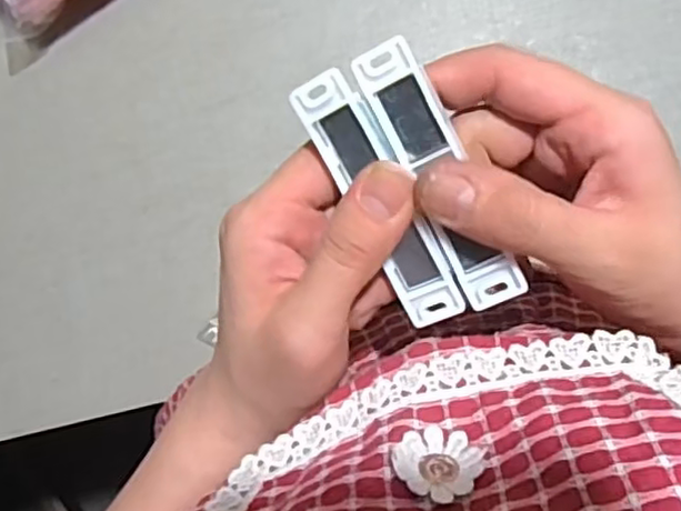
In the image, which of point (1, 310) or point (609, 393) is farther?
point (1, 310)

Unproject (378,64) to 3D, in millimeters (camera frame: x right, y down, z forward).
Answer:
(13, -66, 237)

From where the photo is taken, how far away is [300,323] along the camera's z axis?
0.236 meters

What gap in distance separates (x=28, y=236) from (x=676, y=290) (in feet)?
1.333

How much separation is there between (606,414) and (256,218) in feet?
0.419

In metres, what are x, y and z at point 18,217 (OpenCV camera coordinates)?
(-0.222, -0.028, 0.482)

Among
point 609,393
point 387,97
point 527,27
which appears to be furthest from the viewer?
point 527,27

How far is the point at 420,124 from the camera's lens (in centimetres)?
23.9

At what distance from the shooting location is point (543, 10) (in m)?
0.445

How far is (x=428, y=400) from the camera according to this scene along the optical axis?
23.3cm

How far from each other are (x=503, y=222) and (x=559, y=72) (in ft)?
0.183

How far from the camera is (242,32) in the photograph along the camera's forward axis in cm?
46.5

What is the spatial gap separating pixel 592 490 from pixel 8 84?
448mm

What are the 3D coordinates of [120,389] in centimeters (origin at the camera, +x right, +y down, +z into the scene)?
(-14.4, 8.6, 46.9)

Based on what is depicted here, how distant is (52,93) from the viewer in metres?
0.471

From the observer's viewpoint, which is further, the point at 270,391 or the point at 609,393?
the point at 270,391

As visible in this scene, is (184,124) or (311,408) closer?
(311,408)

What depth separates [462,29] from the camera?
45.0 centimetres

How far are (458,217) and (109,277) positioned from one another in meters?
0.311

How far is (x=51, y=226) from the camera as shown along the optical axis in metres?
0.479

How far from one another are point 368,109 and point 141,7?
29.6 centimetres

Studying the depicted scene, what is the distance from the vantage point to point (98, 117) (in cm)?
47.0

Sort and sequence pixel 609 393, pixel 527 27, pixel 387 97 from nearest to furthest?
1. pixel 609 393
2. pixel 387 97
3. pixel 527 27
